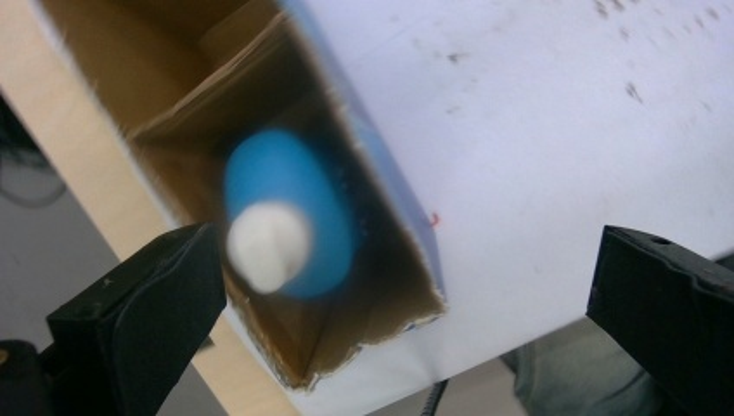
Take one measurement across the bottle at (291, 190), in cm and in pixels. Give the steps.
Actual size ~ 7.8 cm
Edge pixels: (288, 132), (297, 297)
Size in pixels = sqrt((297 - 288)**2 + (297 - 132)**2) = 165 px
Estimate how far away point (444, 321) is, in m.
0.352
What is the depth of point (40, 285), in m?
1.175
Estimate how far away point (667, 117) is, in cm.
30.0
